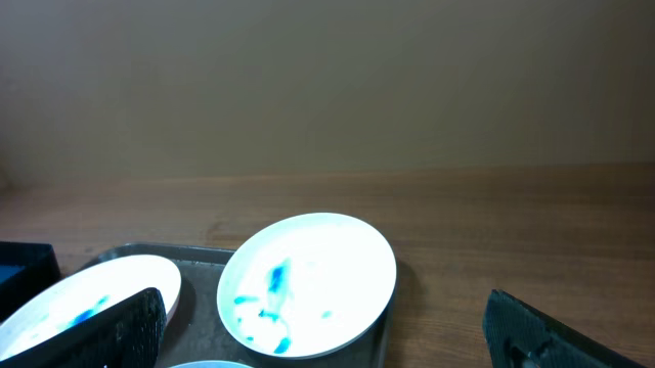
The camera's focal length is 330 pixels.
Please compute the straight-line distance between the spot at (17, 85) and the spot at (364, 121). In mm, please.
Just about 742 mm.

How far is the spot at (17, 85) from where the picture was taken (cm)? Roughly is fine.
Close to 70 cm.

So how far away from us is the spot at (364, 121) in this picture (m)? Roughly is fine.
Around 0.59 m.

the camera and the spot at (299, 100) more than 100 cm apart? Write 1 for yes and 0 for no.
0

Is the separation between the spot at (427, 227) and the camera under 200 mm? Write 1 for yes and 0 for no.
0

